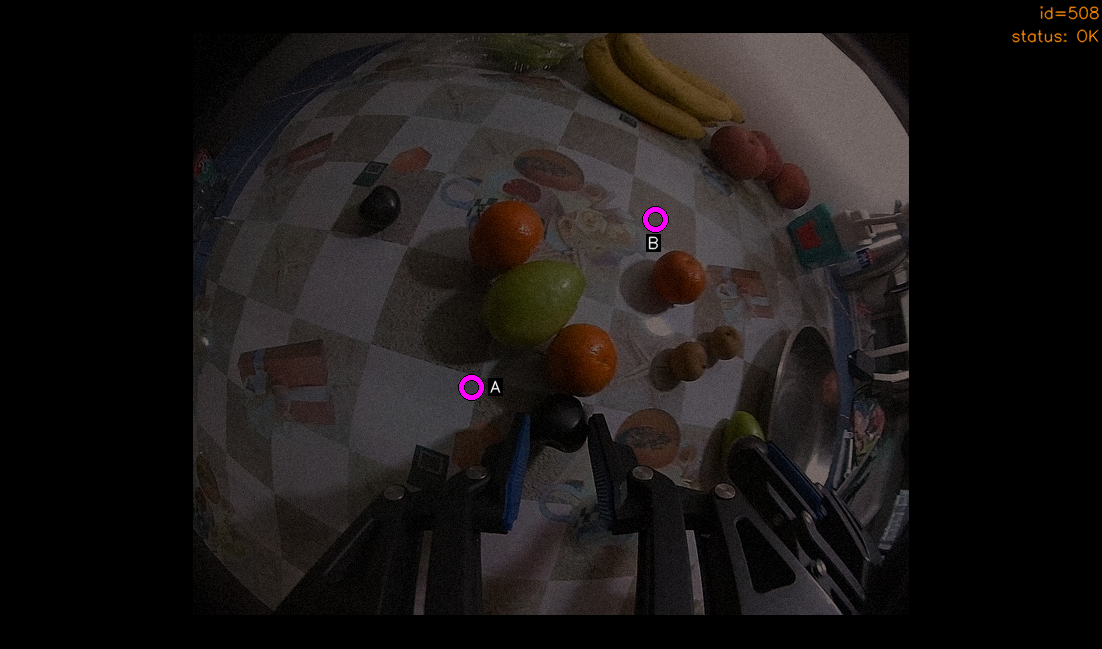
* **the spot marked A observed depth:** 14.0 cm
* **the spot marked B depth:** 18.9 cm
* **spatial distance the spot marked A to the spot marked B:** 18.0 cm
